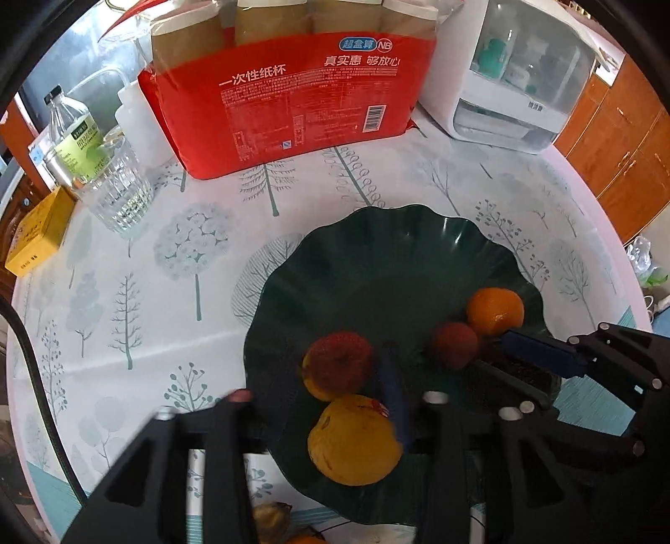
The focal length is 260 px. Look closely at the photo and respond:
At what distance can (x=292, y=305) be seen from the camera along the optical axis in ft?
0.569

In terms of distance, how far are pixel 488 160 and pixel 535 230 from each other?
0.119m

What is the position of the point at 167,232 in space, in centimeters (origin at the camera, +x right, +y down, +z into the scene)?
(-16.8, -5.1, 21.8)

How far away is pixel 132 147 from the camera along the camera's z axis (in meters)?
0.192

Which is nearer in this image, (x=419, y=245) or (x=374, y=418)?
(x=374, y=418)

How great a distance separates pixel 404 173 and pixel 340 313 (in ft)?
0.578

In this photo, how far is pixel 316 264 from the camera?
0.607 feet

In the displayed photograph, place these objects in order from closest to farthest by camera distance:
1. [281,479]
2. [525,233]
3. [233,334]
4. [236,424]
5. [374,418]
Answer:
1. [236,424]
2. [374,418]
3. [281,479]
4. [233,334]
5. [525,233]

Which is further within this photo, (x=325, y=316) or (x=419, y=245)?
(x=419, y=245)

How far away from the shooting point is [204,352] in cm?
17.4

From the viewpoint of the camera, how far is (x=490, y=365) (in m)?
0.108

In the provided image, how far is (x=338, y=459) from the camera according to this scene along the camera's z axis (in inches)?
4.21

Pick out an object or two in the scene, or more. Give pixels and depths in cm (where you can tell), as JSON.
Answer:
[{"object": "yellow box", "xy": [36, 234]}, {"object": "white appliance", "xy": [519, 71]}, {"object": "red bumpy fruit", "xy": [454, 343], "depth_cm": 14.5}, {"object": "dark red fruit", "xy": [341, 364], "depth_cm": 10.6}, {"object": "yellow fruit", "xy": [354, 440], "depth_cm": 11.0}, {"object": "glass", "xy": [117, 188]}]

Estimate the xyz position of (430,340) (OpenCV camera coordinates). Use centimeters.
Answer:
(6.8, 4.0, 16.9)

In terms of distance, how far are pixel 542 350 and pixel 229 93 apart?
280 mm

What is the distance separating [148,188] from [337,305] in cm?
26.0

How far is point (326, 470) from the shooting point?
0.109 meters

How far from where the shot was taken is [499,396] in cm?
9.4
